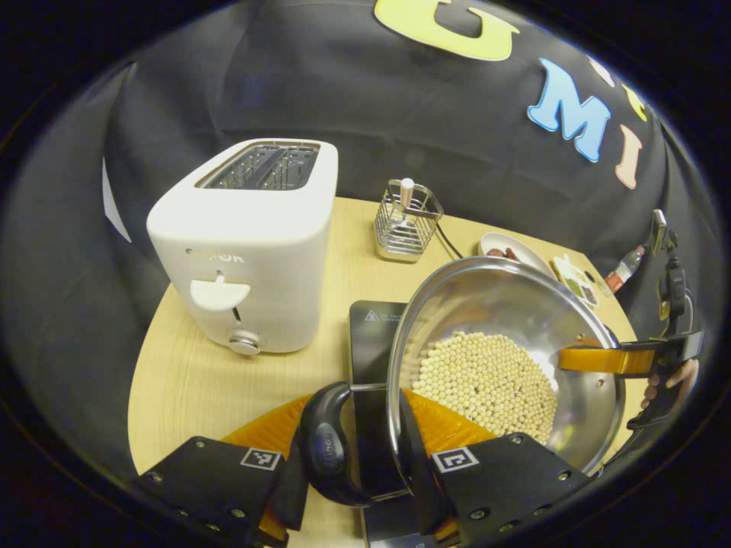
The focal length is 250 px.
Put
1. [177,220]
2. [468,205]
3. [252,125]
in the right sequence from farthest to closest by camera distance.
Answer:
[468,205] → [252,125] → [177,220]

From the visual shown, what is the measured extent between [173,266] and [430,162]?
0.489 m

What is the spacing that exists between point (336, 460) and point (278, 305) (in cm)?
11.6

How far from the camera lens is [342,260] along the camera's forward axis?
35.4 centimetres

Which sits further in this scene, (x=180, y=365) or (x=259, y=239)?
(x=180, y=365)

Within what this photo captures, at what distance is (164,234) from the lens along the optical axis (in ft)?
0.325

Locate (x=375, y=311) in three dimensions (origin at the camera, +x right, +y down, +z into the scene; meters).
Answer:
(0.010, 0.041, 0.231)

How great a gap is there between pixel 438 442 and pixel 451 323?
0.519 feet

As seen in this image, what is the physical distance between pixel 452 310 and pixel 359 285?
0.143 m

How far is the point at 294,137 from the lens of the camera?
0.378 meters

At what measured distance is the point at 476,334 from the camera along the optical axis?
0.228 metres

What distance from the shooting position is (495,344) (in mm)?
226

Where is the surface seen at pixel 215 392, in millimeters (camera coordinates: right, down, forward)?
(-147, 132, 179)

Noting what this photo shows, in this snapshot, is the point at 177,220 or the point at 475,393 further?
the point at 475,393

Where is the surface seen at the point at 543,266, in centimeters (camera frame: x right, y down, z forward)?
(38.4, -2.0, 42.4)

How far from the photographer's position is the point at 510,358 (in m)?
0.216

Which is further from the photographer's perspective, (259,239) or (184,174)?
(184,174)

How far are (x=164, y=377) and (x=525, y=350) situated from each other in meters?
0.403

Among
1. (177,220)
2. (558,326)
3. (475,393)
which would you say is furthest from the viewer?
(558,326)

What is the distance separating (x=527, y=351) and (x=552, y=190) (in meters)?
0.557

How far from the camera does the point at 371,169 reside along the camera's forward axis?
0.454 meters

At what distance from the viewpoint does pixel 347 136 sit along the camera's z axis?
0.389 meters

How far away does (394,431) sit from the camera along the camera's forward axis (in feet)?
0.300
